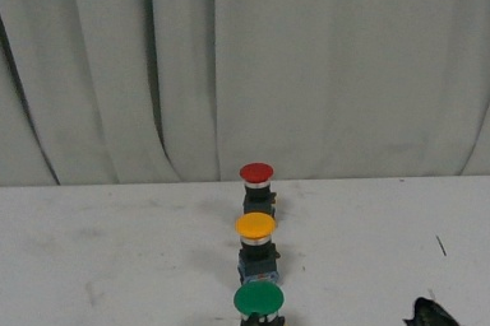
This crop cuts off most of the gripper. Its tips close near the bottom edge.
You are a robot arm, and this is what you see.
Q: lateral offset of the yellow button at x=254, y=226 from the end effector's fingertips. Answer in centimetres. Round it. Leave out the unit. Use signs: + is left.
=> 3
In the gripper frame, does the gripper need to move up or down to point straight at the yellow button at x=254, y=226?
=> down
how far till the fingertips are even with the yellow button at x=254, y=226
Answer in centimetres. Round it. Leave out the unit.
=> 32
